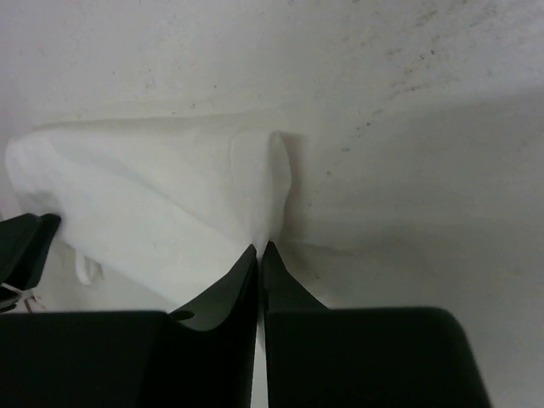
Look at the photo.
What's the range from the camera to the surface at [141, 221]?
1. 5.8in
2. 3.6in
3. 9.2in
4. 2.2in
3. 9.2in
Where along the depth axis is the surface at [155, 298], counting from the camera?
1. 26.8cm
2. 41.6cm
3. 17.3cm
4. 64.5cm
1. 26.8cm
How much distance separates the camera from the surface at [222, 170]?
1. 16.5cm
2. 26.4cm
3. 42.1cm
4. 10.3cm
1. 16.5cm
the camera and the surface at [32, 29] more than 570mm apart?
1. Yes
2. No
2. No
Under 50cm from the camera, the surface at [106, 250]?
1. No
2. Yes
2. Yes
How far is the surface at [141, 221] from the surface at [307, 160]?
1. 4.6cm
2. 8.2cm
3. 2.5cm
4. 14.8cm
4. 14.8cm
